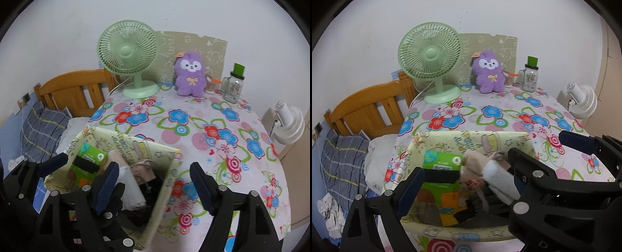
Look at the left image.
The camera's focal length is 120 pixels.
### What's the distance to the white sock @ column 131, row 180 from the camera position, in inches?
6.0 in from the camera.

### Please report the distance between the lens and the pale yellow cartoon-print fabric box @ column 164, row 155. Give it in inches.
The depth is 7.7 in.

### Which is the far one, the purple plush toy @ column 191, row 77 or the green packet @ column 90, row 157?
It would be the purple plush toy.

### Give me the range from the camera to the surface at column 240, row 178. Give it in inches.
The surface at column 240, row 178 sits about 8.9 in away.

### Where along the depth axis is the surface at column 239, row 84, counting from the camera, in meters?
Its depth is about 0.397 m.

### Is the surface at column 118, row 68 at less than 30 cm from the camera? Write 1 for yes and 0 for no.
0

